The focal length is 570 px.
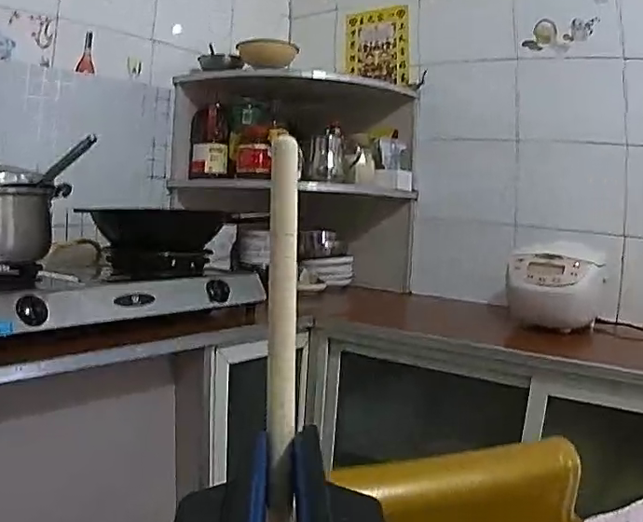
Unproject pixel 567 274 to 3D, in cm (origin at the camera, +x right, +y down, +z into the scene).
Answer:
(53.7, 2.2, 118.1)

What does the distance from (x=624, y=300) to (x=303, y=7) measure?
1485 mm

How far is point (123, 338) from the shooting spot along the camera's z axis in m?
0.92

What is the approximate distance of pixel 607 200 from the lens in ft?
4.71

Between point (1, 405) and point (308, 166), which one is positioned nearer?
point (1, 405)

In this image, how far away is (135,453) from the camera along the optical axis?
1002mm

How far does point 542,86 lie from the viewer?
153.0 cm

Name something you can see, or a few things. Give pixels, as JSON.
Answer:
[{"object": "brown L-shaped counter", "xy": [466, 331]}]

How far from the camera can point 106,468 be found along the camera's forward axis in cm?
94.8

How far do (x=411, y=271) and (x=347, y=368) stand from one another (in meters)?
0.59

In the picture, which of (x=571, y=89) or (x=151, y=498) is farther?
(x=571, y=89)

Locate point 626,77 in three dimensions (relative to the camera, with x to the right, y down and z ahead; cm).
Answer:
(84.8, -51.6, 138.3)

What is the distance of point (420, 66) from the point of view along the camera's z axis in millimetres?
1751

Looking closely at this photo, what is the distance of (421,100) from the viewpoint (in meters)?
1.76

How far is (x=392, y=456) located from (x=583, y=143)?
0.98m

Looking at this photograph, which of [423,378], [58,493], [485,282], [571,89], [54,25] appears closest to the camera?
[58,493]

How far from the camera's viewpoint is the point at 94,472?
925mm

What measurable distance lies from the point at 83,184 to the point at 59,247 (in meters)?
0.21
